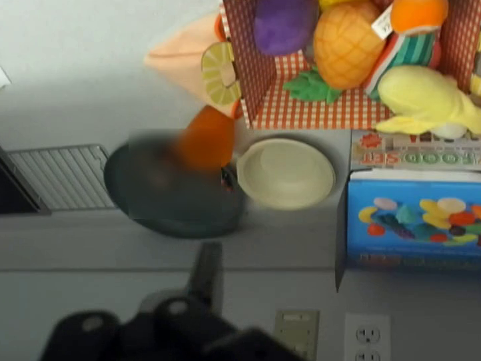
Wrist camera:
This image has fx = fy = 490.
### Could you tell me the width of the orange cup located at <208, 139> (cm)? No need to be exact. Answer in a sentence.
The width across the orange cup located at <208, 139> works out to 8 cm.

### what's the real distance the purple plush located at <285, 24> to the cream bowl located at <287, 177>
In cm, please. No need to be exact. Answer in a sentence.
Between the purple plush located at <285, 24> and the cream bowl located at <287, 177>, the distance is 32 cm.

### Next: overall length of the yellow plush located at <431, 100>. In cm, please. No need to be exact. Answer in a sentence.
The physical length of the yellow plush located at <431, 100> comes to roughly 10 cm.

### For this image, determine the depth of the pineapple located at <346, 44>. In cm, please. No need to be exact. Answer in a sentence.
The distance from the camera to the pineapple located at <346, 44> comes out to 54 cm.

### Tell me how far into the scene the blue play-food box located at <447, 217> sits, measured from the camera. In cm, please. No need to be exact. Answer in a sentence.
From where the picture was taken, the blue play-food box located at <447, 217> is about 60 cm away.

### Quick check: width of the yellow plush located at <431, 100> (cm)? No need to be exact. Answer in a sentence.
Edge to edge, the yellow plush located at <431, 100> spans 7 cm.

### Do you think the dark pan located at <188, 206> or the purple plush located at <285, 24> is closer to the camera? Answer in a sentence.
Measured from the camera, the closer of the dark pan located at <188, 206> and the purple plush located at <285, 24> is the purple plush.

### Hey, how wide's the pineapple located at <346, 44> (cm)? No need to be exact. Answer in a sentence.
The real-world width of the pineapple located at <346, 44> is close to 8 cm.

